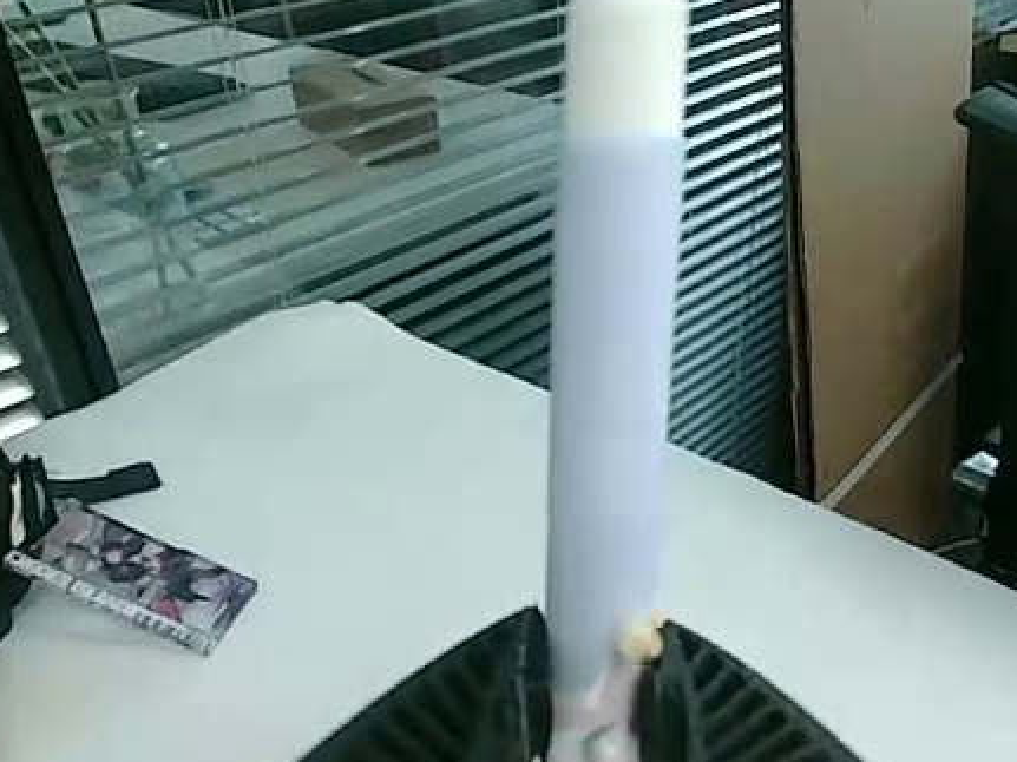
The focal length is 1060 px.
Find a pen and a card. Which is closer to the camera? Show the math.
Pen: at (614, 291), depth ≈ 11.7 cm
Card: at (130, 574), depth ≈ 49.7 cm
Comparison: 11.7 < 49.7
Answer: pen
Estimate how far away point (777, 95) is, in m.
1.146
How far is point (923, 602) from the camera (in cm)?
50.6
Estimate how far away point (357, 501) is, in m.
0.577
